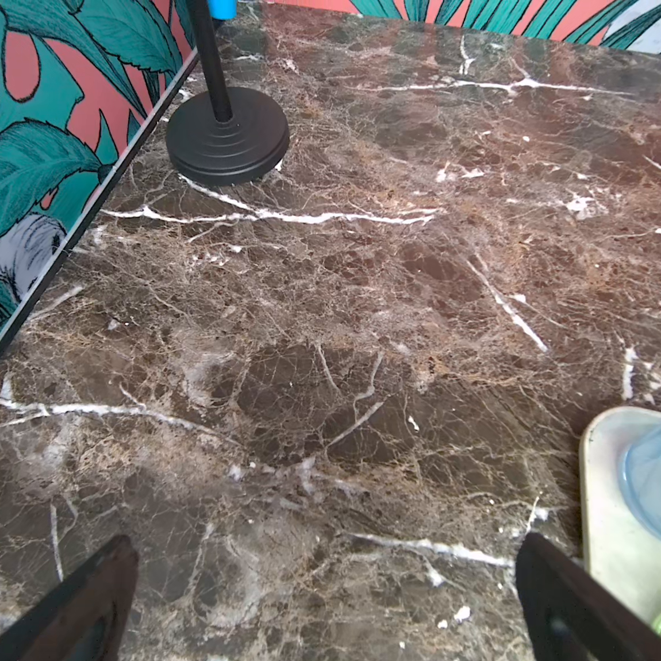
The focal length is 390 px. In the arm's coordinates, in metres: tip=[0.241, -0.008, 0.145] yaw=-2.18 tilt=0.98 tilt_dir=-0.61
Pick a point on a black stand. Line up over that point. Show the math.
Black stand: pixel (227, 130)
Where the gripper would land: (316, 563)
Error right in the picture ≈ -0.079 m
Error up in the picture ≈ 0.317 m
Picture right, in the arm's axes = (cos(yaw), sin(yaw)) = (cos(-2.18), sin(-2.18)) = (-0.572, -0.820)
Picture up, in the arm's axes = (-sin(yaw), cos(yaw)) = (0.820, -0.572)
Move = error right * picture right + error up * picture up = -0.079 * (-0.572, -0.820) + 0.317 * (0.820, -0.572) = (0.305, -0.117) m
New position = tip + move = (0.241, -0.008) + (0.305, -0.117) = (0.546, -0.125) m
Distance to move = sqrt(0.305^2 + (-0.117)^2) = 0.327 m
Already lined up (within 0.02 m)? 0.327 >= 0.02, so no
